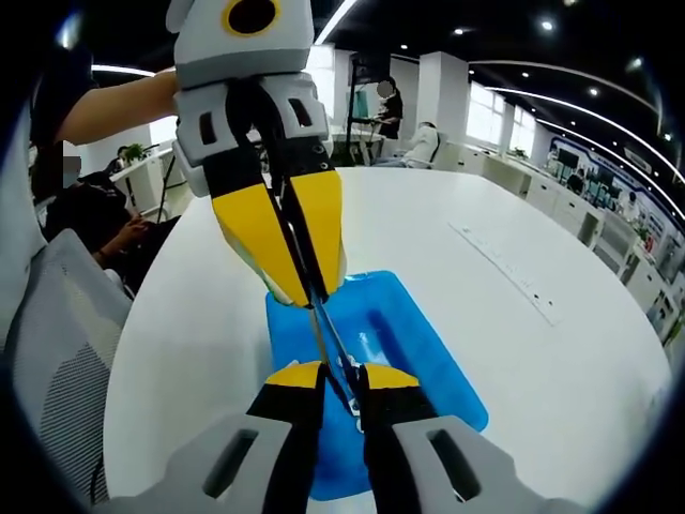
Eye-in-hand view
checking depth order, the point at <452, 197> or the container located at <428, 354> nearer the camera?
It's the container located at <428, 354>.
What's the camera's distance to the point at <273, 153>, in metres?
About 0.089 metres from the camera.
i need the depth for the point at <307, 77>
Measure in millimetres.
Depth: 101 millimetres.
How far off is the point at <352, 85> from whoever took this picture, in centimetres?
Close to 146.7 centimetres.
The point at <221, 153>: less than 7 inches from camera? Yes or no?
yes
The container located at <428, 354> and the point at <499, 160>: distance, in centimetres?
It's about 305.9 centimetres.
